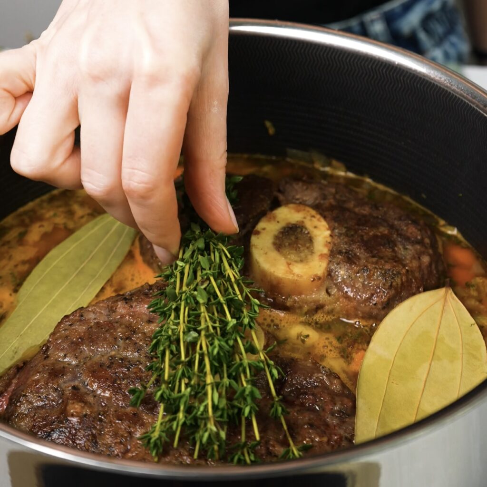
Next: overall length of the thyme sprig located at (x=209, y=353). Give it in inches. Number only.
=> 4.2
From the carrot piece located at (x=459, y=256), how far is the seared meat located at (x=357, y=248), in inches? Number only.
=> 2.5
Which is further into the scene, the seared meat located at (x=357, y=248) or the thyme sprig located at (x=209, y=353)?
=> seared meat
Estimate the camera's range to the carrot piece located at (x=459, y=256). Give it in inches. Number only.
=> 19.5
